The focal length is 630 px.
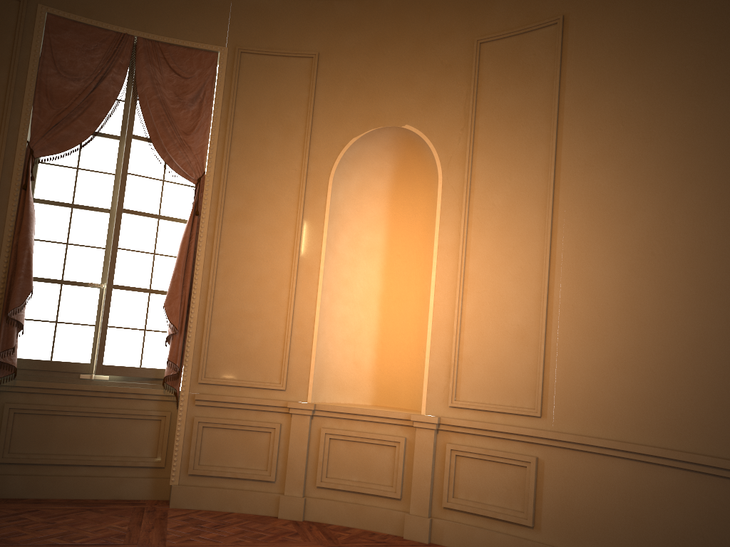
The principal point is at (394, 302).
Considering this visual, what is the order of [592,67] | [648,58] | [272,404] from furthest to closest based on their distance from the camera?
1. [272,404]
2. [592,67]
3. [648,58]

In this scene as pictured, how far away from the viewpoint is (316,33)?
533cm

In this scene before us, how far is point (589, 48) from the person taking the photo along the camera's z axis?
430 centimetres

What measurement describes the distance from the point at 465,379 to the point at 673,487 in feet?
5.12

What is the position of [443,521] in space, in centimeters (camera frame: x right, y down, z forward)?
(35, 154, 447)

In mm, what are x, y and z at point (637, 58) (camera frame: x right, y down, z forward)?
(1547, -1556, 4018)

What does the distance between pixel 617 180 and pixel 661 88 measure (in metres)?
0.59

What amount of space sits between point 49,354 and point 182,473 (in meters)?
1.41

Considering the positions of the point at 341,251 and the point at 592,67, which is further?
the point at 341,251

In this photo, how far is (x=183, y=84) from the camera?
5.20 m

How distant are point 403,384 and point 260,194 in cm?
197

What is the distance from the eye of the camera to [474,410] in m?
4.49

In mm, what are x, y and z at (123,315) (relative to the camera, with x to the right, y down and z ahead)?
(-2170, 106, 5070)

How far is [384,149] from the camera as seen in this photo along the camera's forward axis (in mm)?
5345

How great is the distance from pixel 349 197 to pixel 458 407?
202 centimetres

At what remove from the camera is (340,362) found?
5259 mm

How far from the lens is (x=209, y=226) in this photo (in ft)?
16.9

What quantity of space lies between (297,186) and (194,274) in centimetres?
110

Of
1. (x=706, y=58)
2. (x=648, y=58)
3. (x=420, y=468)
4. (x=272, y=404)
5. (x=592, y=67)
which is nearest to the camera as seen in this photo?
(x=706, y=58)

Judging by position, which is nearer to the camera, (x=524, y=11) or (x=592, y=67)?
(x=592, y=67)

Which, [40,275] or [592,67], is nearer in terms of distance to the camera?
[592,67]

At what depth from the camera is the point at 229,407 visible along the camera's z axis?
4.99 meters

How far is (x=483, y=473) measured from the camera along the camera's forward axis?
439 centimetres
